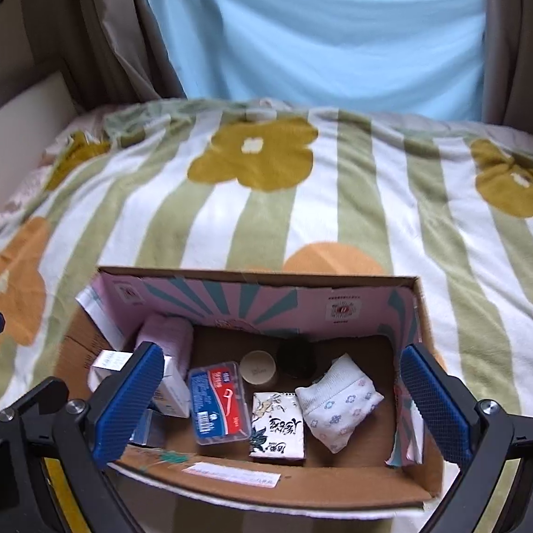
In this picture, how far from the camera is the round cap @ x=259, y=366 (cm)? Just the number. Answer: 26
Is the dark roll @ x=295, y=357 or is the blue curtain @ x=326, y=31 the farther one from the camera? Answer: blue curtain
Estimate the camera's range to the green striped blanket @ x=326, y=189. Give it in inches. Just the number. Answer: 18
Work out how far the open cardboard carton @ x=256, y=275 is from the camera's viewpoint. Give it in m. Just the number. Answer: 0.23
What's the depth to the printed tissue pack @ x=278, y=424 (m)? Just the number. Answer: 0.22
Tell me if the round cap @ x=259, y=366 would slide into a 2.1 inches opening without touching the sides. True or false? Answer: True
